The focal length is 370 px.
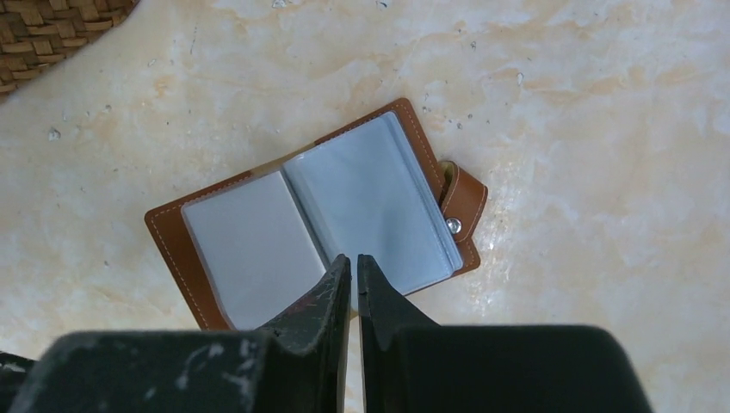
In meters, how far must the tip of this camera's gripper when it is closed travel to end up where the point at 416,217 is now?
0.063

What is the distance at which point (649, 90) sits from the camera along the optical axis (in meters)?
0.189

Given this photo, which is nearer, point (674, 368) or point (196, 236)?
point (196, 236)

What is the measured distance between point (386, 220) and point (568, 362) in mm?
171

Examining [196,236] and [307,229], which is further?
[307,229]

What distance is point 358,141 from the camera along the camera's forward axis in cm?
19.9

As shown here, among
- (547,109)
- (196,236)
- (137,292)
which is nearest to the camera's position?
(196,236)

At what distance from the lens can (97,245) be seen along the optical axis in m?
0.246

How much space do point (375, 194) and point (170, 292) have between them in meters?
0.154

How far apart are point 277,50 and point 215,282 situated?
13.2cm

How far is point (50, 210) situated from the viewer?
0.247 m

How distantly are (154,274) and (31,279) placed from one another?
0.096m

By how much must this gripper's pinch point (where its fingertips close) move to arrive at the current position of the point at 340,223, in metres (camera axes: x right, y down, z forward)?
(-0.010, -0.013, 0.057)

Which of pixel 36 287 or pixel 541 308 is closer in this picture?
pixel 541 308

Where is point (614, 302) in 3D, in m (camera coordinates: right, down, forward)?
(0.140, 0.053, 0.207)

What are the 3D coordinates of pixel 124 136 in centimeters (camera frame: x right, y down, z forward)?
(-15.2, -4.6, 23.2)

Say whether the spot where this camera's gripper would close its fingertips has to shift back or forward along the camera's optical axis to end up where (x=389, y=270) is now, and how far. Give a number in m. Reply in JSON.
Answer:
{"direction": "forward", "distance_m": 0.057}

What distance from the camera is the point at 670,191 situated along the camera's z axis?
195 millimetres

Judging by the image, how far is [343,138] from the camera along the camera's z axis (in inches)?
7.85

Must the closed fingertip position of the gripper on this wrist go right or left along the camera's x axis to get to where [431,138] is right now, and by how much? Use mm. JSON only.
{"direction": "right", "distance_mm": 41}

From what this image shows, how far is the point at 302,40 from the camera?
0.209m

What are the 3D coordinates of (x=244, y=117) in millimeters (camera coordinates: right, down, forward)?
(-72, -54, 220)

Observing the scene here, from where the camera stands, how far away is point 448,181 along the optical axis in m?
0.202

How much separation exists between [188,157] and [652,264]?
275mm

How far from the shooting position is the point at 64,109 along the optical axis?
0.234 metres

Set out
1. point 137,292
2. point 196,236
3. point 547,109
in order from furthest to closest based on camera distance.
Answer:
point 137,292 > point 547,109 > point 196,236

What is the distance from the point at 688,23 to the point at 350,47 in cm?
17.0
